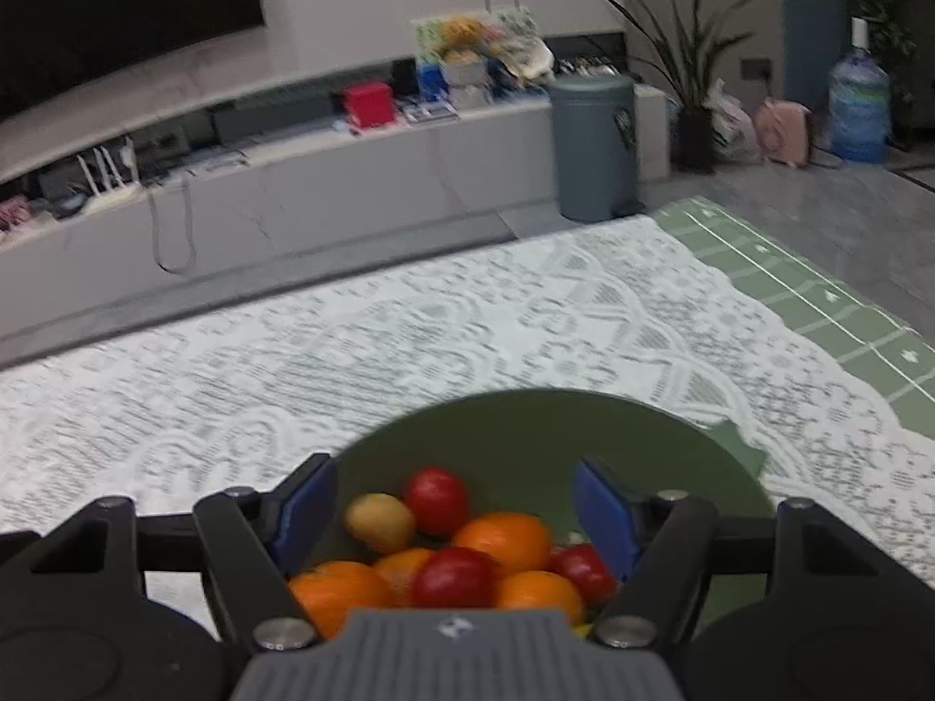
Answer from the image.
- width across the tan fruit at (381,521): 3.1 cm.
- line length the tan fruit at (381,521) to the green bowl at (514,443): 7.3 cm.
